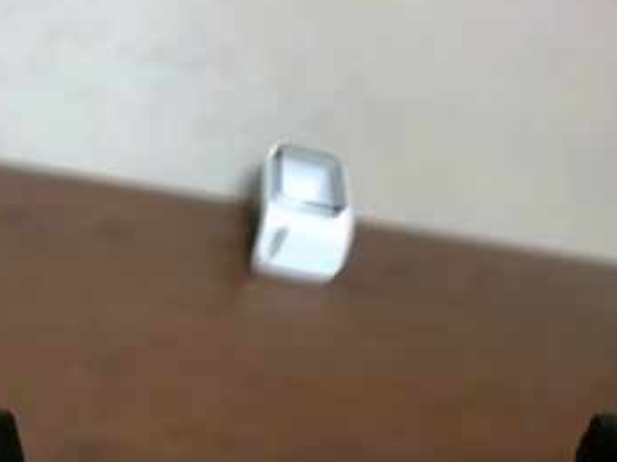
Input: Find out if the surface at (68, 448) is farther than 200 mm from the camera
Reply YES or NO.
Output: YES.
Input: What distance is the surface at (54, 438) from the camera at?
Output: It's roughly 321 mm from the lens.
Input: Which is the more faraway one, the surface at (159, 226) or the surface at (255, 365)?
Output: The surface at (159, 226) is more distant.
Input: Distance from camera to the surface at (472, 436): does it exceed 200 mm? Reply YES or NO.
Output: YES.
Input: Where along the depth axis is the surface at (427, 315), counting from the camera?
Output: Around 578 mm.
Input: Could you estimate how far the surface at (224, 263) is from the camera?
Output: Depth: 539 mm.
